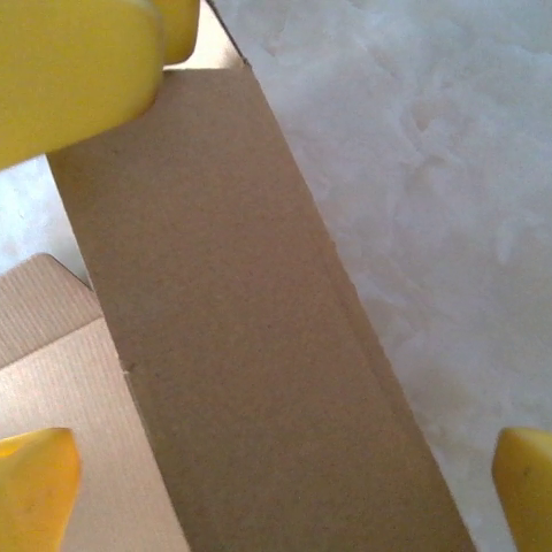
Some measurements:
To bring the fingertips to the paper box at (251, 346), the gripper must move 1 cm left, 3 cm up and 1 cm back.
Taken left-right from the claw, the blurred yellow mass is located 3 cm left.
